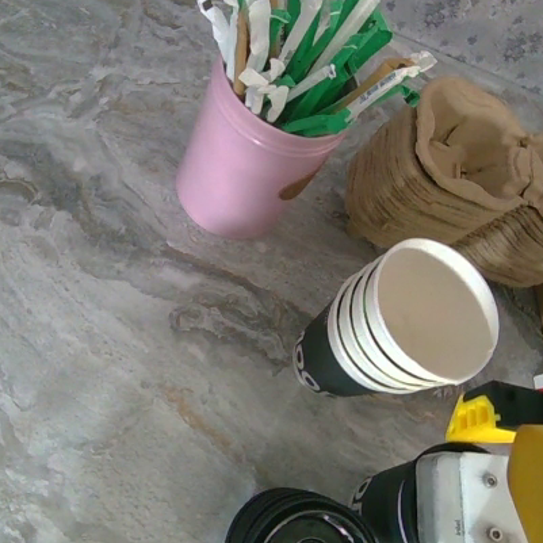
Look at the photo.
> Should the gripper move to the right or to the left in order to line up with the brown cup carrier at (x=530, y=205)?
right
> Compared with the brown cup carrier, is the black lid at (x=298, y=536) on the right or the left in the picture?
left
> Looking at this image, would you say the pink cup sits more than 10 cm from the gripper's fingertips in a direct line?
Yes
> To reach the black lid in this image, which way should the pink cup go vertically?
down
